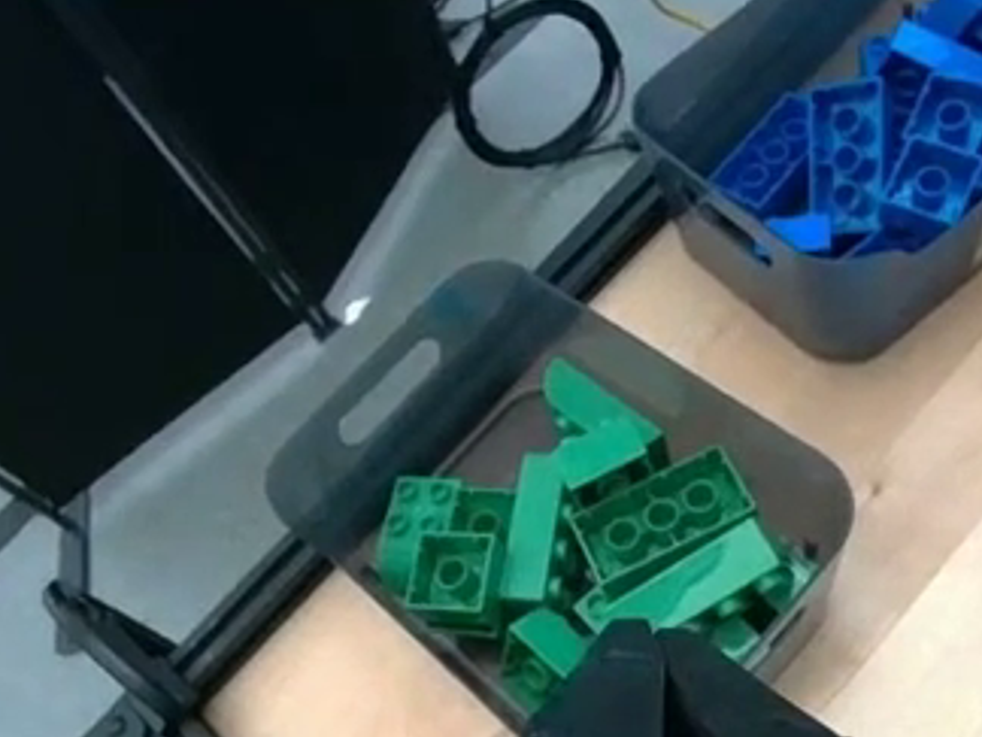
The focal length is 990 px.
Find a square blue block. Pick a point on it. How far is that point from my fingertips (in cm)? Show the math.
Where the fingertips would meet: pixel (651, 688), depth ≈ 11.0 cm
Square blue block: pixel (850, 113), depth ≈ 43.3 cm
Forward = object depth − fingertip depth = 43.3 − 11.0 = 32.3 cm
Right of the fingertips ≈ 11.8 cm
Down from the fingertips ≈ -19.7 cm
Total distance = √(forward² + right² + down²) = √(32.3² + 11.8² + (-19.7)²) = 39.6 cm
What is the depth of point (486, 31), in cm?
163.7
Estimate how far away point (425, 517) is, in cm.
42.2
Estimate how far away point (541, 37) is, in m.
1.793
